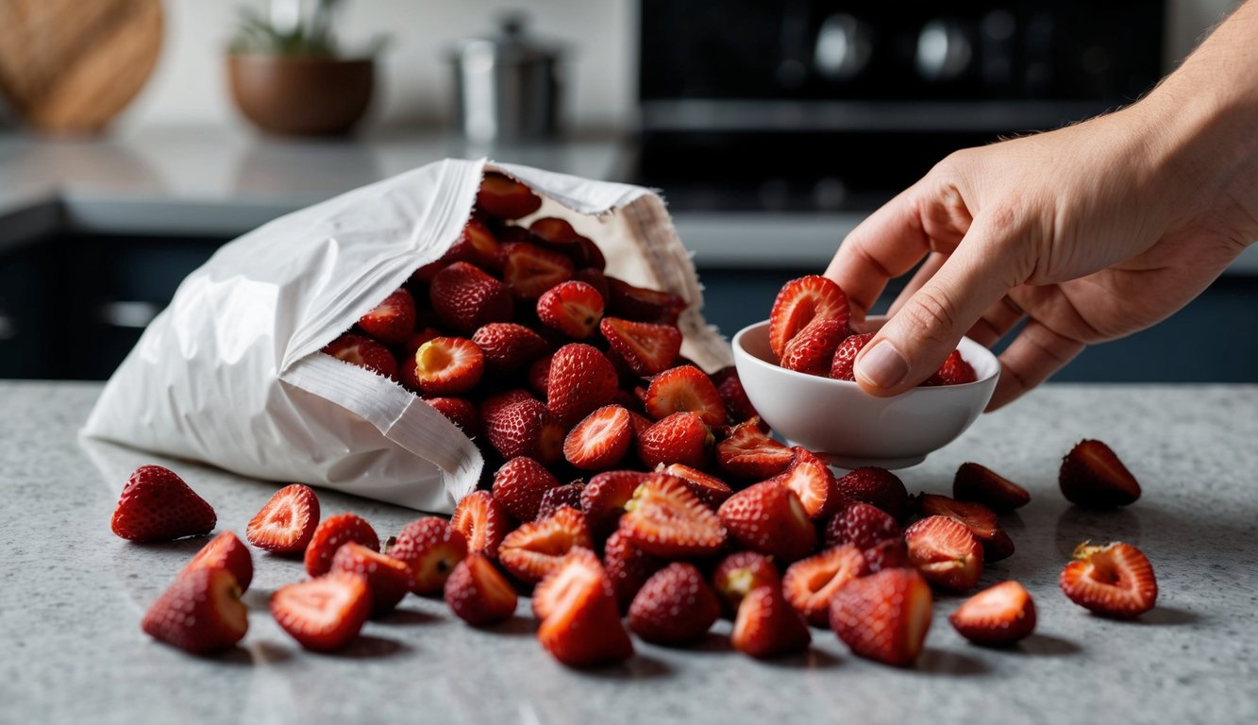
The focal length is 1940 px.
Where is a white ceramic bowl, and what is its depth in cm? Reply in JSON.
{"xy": [857, 410], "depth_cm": 83.3}
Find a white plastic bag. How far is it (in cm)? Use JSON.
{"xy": [320, 291], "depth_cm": 85.7}
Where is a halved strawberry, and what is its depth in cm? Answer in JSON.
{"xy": [580, 614], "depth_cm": 70.3}
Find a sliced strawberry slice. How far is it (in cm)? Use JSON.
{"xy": [671, 520], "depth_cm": 74.9}
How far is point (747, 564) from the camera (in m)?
0.742
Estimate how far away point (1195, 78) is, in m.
0.841
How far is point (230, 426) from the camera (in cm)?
87.6
